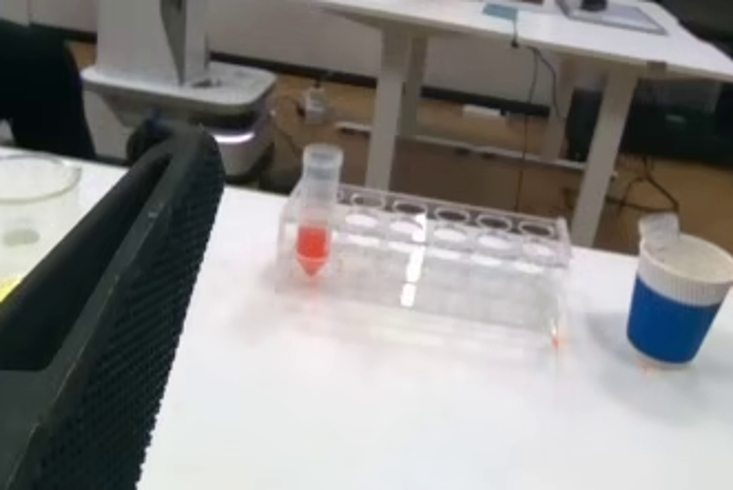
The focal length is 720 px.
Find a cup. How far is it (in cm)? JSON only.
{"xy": [689, 271], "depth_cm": 58.4}
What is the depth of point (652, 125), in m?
3.30
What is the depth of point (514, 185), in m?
2.75
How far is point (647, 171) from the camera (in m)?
3.12
